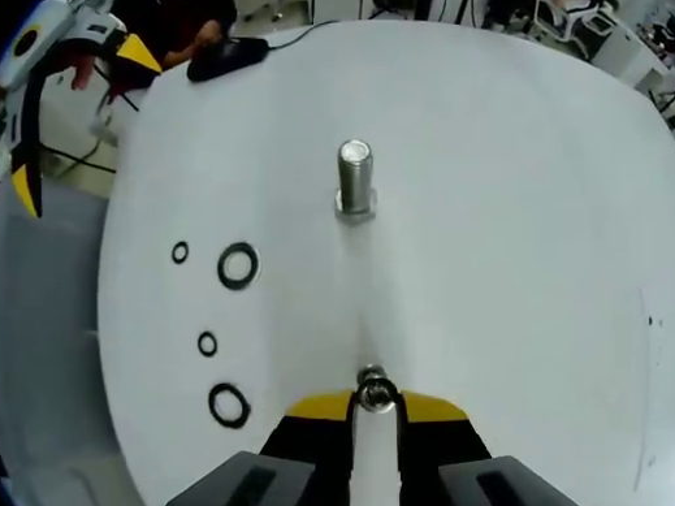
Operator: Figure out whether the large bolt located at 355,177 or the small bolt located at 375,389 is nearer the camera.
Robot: The small bolt, by the look of it.
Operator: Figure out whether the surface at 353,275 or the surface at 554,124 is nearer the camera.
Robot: The surface at 353,275, by the look of it.
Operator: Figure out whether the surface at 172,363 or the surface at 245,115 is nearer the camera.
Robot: The surface at 172,363, by the look of it.
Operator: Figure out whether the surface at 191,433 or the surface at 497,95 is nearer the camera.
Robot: The surface at 191,433, by the look of it.
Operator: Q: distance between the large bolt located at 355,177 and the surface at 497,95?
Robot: I'd say 0.234 m.
